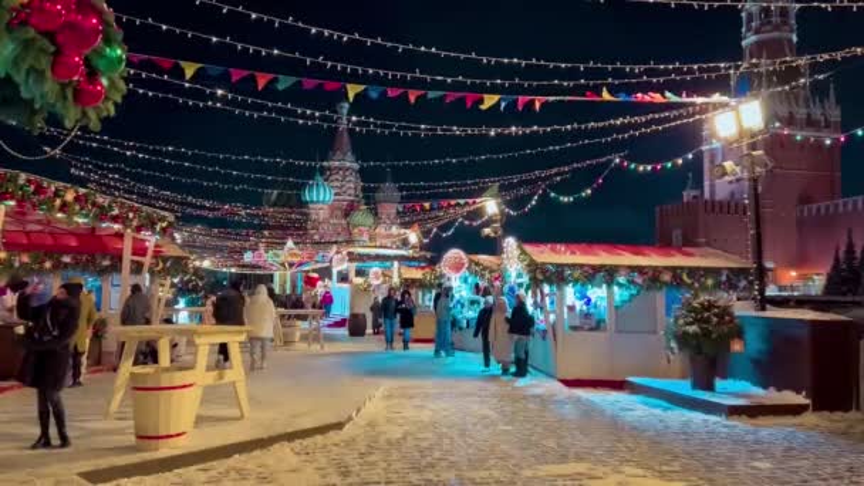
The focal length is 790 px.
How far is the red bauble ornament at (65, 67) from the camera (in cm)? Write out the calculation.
Opposite edges: (51, 67), (84, 67)
Real span ≈ 15.7 cm
Apparent span = 84 - 51 = 33 px
Depth = focal length * real span / apparent span = 790 * 15.7 / 33 = 375.8 cm
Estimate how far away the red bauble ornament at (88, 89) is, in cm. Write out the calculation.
Opposite edges: (73, 92), (106, 92)
Real span ≈ 16.8 cm
Apparent span = 106 - 73 = 33 px
Depth = focal length * real span / apparent span = 790 * 16.8 / 33 = 402.2 cm
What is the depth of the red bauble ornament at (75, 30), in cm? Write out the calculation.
Opposite edges: (92, 6), (60, 49)
Real span ≈ 25.5 cm
Apparent span = sqrt((92 - 60)^2 + (49 - 6)^2) = 54 px
Depth = focal length * real span / apparent span = 790 * 25.5 / 54 = 373.1 cm
